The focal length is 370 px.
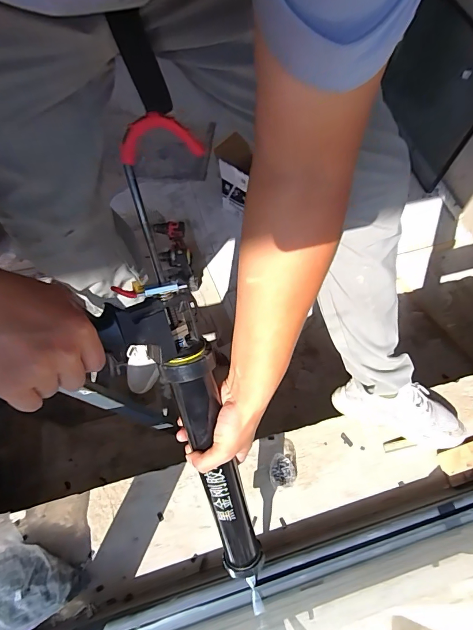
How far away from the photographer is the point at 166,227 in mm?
1794

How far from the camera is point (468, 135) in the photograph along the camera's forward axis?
6.552 ft

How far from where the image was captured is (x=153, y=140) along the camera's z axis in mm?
2443

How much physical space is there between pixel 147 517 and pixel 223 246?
1.60 m

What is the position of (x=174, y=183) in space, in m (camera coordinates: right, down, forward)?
(-0.330, -0.704, 2.249)

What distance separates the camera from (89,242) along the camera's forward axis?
0.60 meters

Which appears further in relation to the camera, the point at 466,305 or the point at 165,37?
the point at 466,305

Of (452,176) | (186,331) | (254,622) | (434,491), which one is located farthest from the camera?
(452,176)

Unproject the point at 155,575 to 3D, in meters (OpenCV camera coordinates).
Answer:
(-0.152, 0.491, 0.646)

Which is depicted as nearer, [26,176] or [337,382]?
[26,176]

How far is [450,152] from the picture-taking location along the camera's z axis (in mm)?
2098

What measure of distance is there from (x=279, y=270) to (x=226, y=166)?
5.618 ft

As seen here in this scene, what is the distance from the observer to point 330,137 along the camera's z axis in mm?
300

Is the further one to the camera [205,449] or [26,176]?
[26,176]

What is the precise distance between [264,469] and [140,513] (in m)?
0.26

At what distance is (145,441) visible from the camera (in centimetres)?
149.5

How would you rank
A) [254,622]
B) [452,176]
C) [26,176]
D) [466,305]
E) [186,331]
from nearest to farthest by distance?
[186,331] < [26,176] < [254,622] < [466,305] < [452,176]

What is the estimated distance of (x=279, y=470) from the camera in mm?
731

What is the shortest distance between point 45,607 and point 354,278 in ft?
2.41

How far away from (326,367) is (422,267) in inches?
33.31

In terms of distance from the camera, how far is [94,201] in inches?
22.64

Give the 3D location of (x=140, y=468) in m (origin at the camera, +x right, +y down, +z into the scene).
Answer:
(-0.374, 0.617, 1.431)

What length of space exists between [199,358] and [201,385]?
0.04 m
